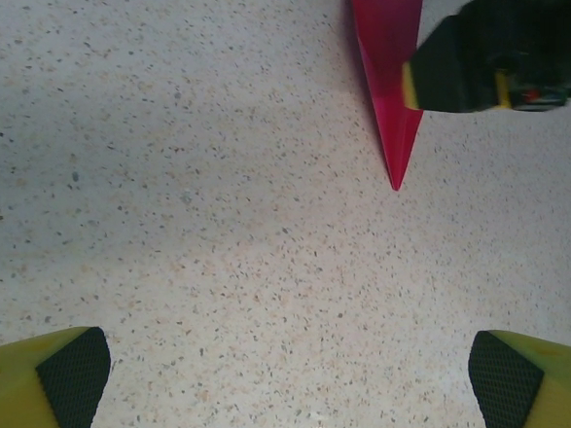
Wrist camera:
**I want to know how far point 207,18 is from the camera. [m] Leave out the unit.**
0.279

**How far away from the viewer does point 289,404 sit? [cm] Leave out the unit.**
24.4

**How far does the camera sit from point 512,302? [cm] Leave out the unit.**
37.9

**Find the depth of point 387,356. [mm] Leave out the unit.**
290

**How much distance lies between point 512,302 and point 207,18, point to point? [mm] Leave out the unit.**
382

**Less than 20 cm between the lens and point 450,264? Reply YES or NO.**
NO.

